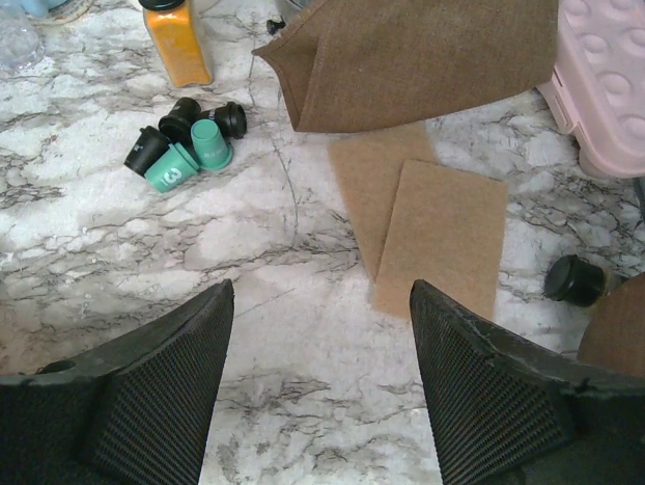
Prompt: Compare the point at 155,372 with the point at 149,41: which one is closer to the camera?
Response: the point at 155,372

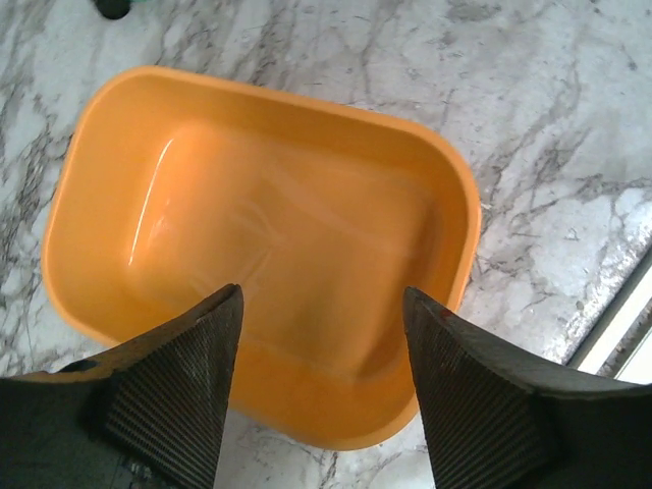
Prompt: Compare the point at 236,243 with the point at 352,418: which one is closer to the camera?
Response: the point at 352,418

